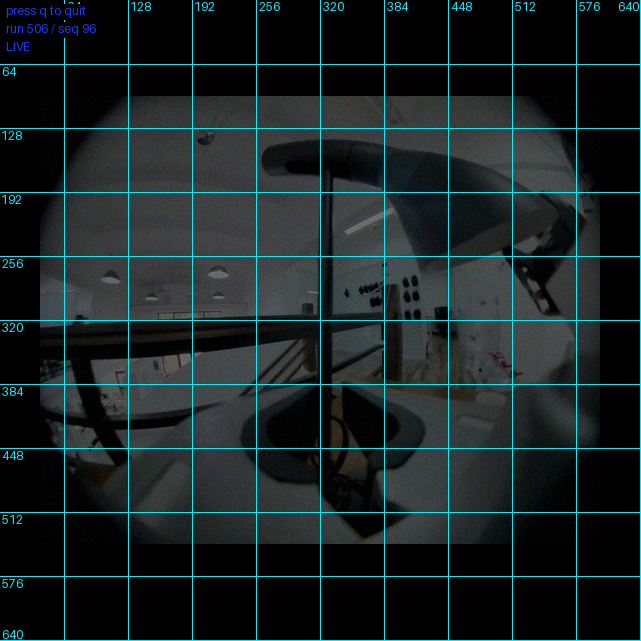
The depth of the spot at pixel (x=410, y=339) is 304 centimetres.
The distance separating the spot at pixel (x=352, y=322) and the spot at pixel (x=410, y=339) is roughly 325 centimetres.
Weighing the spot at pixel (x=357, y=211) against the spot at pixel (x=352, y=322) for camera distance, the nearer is the spot at pixel (x=352, y=322).
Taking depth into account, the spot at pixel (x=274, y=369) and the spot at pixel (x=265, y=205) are 368 centimetres apart.
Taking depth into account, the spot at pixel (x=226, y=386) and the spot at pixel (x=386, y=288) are 224 centimetres apart.
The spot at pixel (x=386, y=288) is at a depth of 125 centimetres.
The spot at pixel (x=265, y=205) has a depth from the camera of 250 centimetres.
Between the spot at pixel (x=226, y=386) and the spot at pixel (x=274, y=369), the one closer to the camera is the spot at pixel (x=226, y=386).
